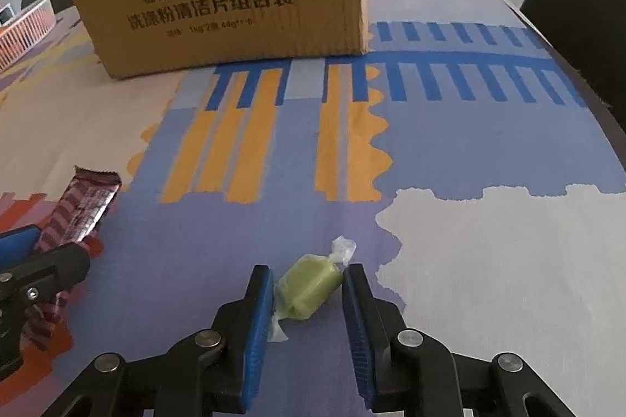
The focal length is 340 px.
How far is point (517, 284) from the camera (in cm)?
11.7
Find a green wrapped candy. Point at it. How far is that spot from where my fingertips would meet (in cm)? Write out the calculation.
Where the fingertips would meet: at (309, 276), depth ≈ 12.9 cm
Green wrapped candy: at (306, 286), depth ≈ 11.5 cm
Forward = object depth − fingertip depth = 11.5 − 12.9 = -1.4 cm
Right of the fingertips ≈ -0.1 cm
Down from the fingertips ≈ 0.0 cm
Distance = √(forward² + right² + down²) = √((-1.4)² + (-0.1)² + 0.0²) = 1.4 cm
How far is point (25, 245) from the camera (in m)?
0.125
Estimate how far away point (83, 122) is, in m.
0.238
